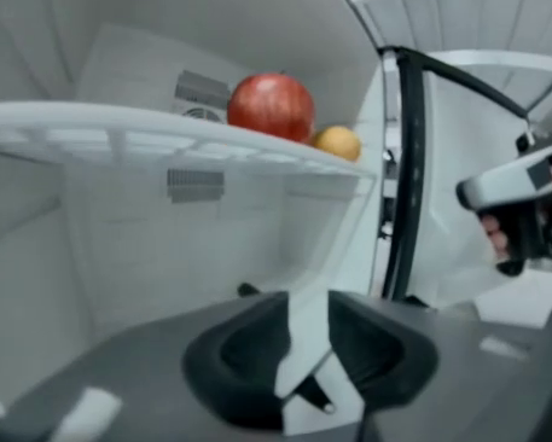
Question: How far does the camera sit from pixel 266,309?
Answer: The camera is 87 mm from pixel 266,309.

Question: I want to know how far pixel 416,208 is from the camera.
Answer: I'd say 215 mm.

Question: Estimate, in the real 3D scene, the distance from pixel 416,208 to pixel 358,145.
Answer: It's about 126 mm.

